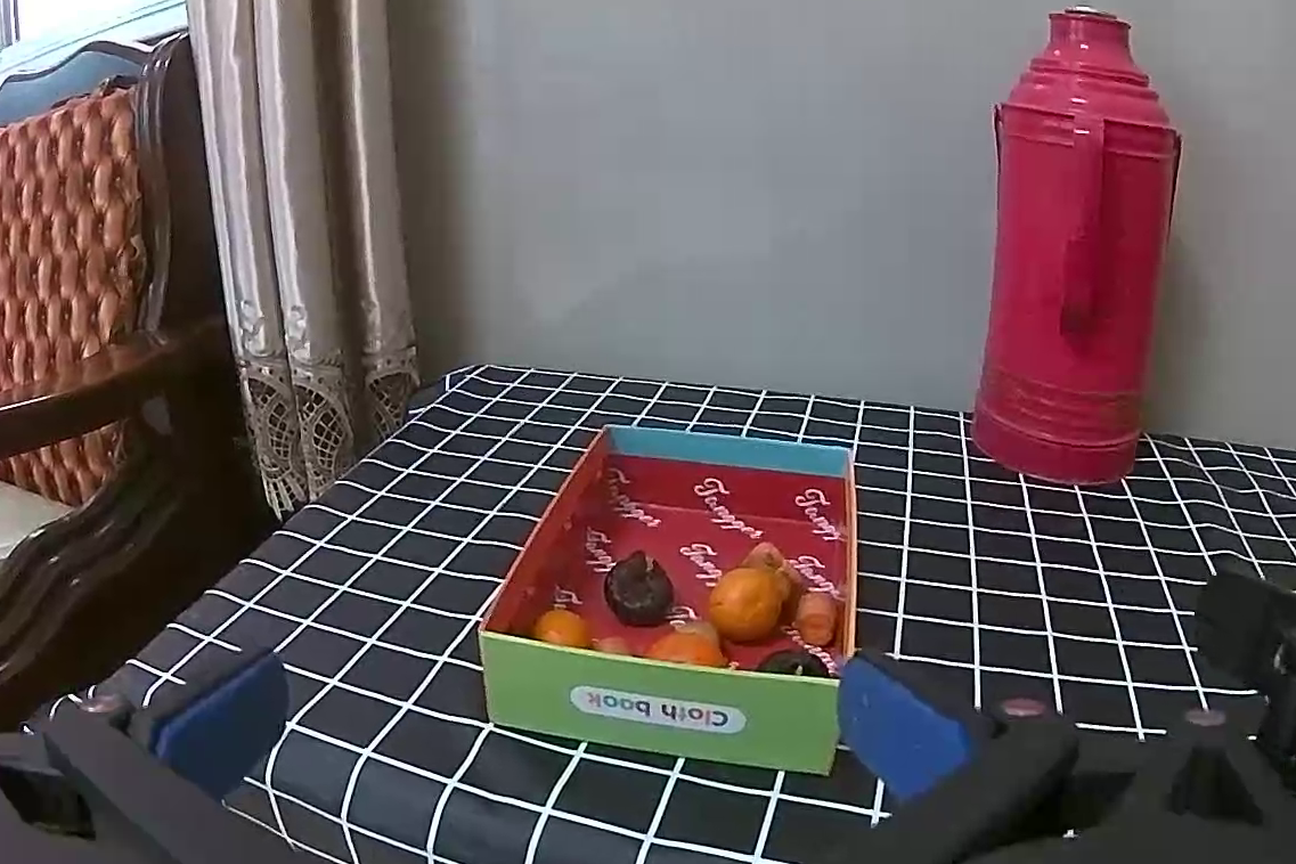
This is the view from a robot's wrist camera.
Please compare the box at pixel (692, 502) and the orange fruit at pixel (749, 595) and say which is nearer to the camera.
The orange fruit is closer.
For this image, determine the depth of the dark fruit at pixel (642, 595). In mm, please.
444 mm, roughly.
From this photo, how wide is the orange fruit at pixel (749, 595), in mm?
That'd be about 39 mm.
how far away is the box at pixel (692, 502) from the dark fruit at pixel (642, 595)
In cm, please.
approx 12.6 cm
